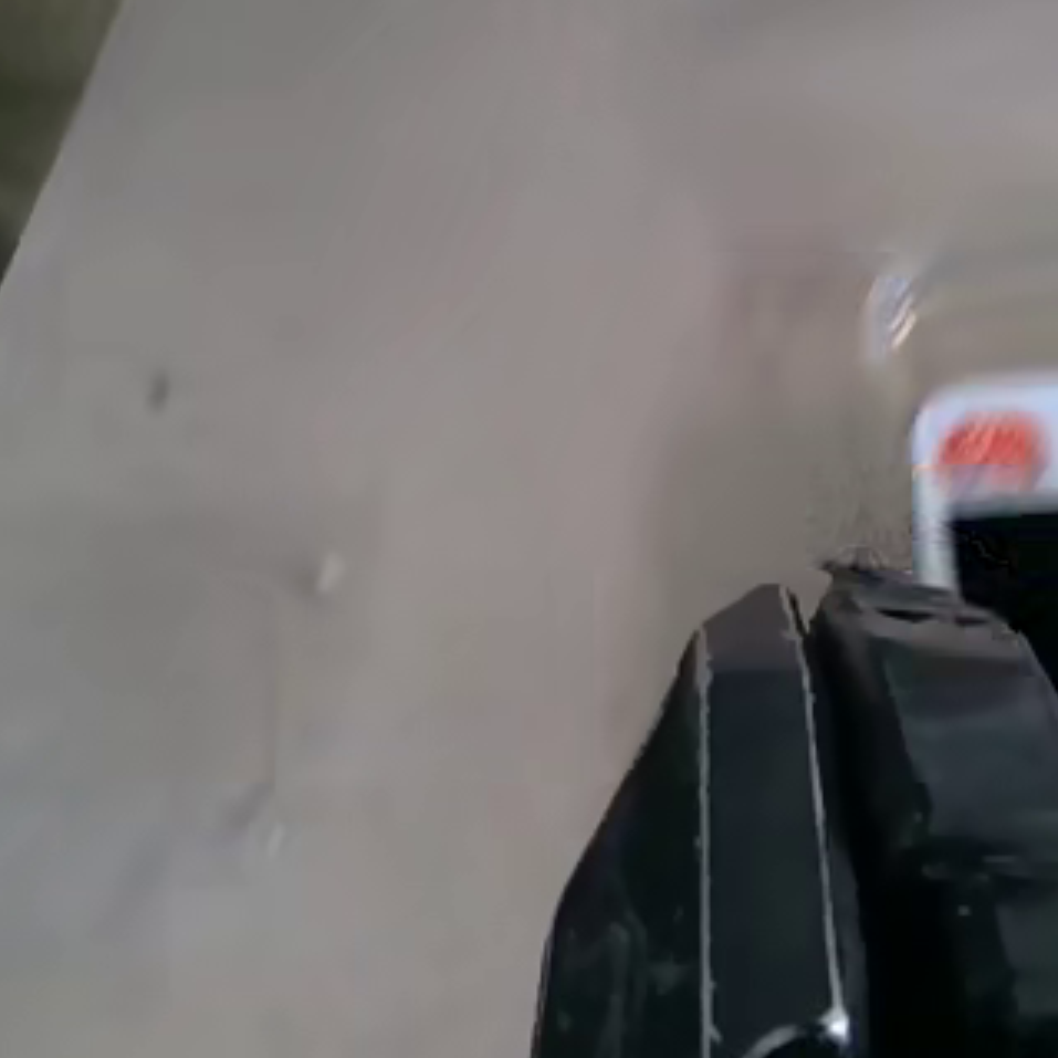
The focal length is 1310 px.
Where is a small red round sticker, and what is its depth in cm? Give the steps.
Position in the image: (990, 449)
Edges: (936, 455), (1045, 448)
Size in the image = sqrt((1045 - 936)^2 + (455 - 448)^2) = 109 px
Physical size: about 1.2 cm
Depth = focal length * physical size / size in the image = 1310 * 1.2 / 109 = 14.4 cm
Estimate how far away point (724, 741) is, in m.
0.07
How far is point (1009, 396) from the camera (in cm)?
13.9
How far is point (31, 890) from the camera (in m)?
0.14
